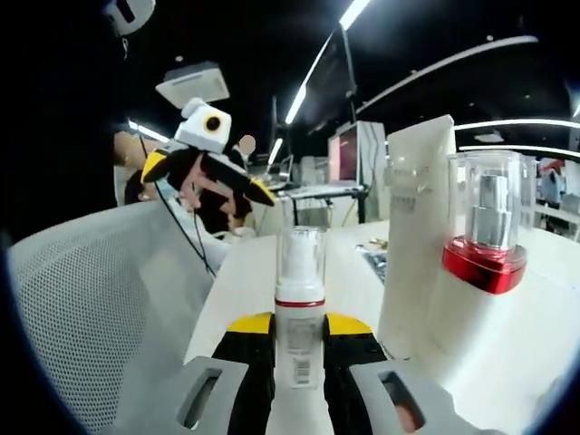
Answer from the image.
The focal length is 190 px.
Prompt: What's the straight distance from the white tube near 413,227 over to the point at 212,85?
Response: 313.3 centimetres.

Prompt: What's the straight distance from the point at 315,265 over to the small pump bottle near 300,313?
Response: 2.7 centimetres.

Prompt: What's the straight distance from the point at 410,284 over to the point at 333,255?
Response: 31.9 centimetres.

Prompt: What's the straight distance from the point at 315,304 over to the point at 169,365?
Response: 19.9 centimetres.

